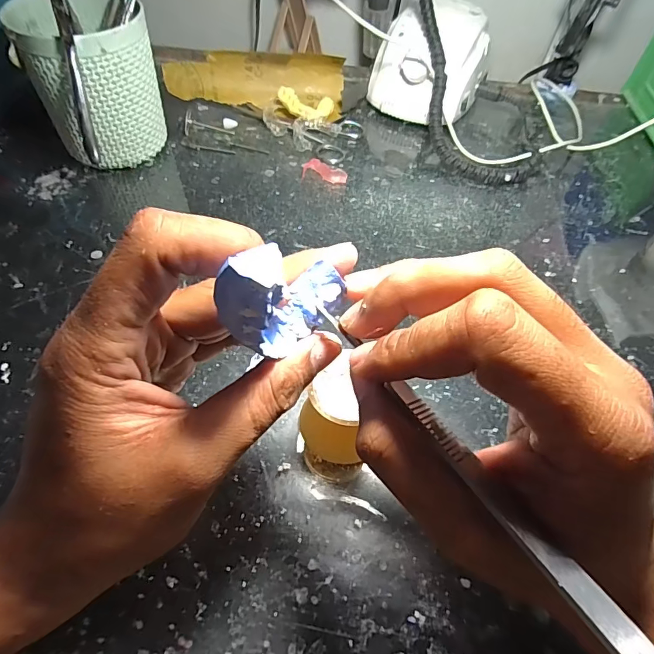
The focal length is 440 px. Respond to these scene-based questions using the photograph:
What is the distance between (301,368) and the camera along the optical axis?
0.513 ft

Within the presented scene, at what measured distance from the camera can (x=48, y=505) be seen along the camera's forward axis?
0.136m

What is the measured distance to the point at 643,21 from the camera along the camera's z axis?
1.645 ft

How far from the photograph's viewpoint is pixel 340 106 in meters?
0.467

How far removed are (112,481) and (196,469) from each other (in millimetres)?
24

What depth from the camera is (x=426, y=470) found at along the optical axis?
0.130m

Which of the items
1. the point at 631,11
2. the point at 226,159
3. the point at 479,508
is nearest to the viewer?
the point at 479,508

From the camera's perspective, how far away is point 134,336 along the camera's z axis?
0.426 feet

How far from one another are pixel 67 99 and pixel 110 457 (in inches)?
12.55

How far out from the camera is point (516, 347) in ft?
0.343

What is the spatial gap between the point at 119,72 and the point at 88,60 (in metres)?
0.023

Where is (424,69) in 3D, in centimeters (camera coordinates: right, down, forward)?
(9.5, -25.0, 42.7)

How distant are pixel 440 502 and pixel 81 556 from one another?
114 millimetres

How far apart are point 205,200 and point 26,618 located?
30.9 cm

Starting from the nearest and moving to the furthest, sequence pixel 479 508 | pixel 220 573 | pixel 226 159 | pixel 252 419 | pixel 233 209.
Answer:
pixel 479 508
pixel 252 419
pixel 220 573
pixel 233 209
pixel 226 159

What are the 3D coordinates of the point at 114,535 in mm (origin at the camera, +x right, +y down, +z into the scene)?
(-66, 65, 136)

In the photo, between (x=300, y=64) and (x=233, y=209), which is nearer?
(x=233, y=209)

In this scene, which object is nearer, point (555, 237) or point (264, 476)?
point (264, 476)

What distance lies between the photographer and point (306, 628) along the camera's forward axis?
208 millimetres

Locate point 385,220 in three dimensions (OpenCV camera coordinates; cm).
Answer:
(5.1, -9.2, 37.8)

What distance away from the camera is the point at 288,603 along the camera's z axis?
212 mm

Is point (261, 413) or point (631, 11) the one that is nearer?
point (261, 413)

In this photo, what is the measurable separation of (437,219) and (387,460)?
29.6 cm
